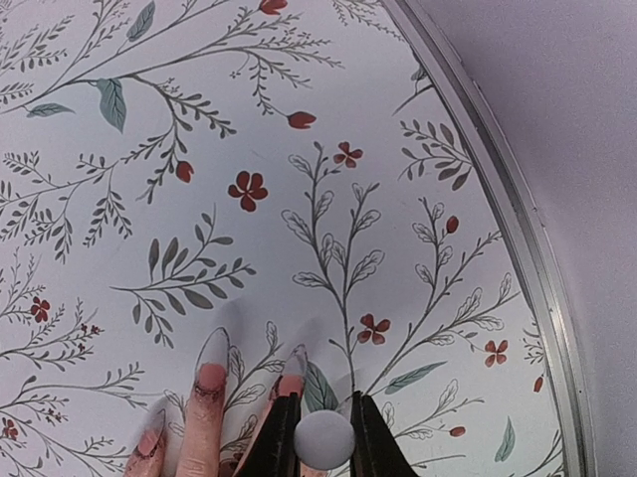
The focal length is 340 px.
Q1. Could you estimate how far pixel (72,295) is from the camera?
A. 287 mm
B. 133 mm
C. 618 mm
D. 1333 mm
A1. B

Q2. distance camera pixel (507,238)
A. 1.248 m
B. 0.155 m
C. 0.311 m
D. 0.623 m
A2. B

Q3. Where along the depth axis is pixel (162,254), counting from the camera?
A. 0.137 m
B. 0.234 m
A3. A

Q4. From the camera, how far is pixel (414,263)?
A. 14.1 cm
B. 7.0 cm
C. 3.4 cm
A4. A

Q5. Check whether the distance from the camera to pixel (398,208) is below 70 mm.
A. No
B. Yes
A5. A

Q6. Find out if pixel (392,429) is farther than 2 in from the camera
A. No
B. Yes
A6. B

